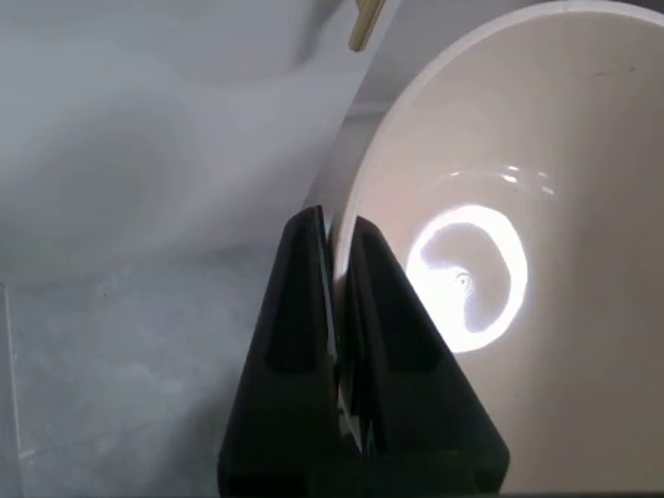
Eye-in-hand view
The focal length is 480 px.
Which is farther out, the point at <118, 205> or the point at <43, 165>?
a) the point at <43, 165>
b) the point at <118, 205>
b)
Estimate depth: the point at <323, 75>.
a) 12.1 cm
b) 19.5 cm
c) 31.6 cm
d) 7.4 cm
c)
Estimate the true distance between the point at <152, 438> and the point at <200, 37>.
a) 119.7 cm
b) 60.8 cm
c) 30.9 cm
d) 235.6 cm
b)
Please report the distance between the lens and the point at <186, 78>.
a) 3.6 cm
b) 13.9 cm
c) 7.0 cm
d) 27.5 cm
d)
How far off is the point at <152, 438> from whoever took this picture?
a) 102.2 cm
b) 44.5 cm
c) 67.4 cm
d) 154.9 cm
c)
